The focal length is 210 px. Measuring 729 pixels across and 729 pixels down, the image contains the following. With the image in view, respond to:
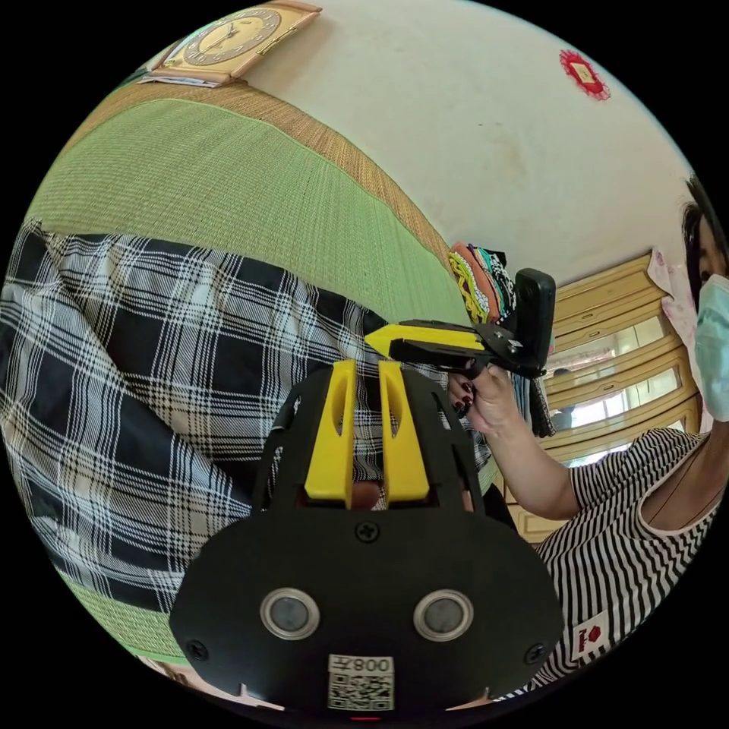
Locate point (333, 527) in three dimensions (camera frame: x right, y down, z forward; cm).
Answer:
(-0.9, 4.1, 4.7)

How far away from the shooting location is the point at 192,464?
0.09m

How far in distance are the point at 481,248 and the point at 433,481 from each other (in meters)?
1.04

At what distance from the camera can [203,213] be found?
0.13 meters

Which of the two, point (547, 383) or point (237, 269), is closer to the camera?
point (237, 269)

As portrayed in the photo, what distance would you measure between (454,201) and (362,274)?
0.76m

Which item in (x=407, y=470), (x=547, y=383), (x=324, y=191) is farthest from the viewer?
(x=547, y=383)

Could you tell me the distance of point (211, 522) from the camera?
86mm

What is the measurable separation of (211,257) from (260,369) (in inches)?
3.83

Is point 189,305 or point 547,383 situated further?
point 547,383

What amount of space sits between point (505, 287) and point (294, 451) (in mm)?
930

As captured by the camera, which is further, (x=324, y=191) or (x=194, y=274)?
(x=324, y=191)

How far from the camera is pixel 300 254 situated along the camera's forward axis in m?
0.22

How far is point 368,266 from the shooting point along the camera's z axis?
31.3 centimetres

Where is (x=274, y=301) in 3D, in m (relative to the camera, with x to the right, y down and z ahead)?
(-0.075, -0.057, 0.160)

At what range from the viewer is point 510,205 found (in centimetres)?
64.2

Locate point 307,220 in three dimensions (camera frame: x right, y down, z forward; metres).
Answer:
(-0.077, -0.198, 0.235)

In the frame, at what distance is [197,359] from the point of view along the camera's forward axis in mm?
111

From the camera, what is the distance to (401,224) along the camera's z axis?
19.39 inches

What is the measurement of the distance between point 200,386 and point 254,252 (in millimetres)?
140

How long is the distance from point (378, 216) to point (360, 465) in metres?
0.47

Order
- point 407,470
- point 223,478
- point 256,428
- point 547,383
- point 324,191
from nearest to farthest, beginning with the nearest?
point 407,470 → point 223,478 → point 256,428 → point 324,191 → point 547,383

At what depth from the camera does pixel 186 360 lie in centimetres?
10.5
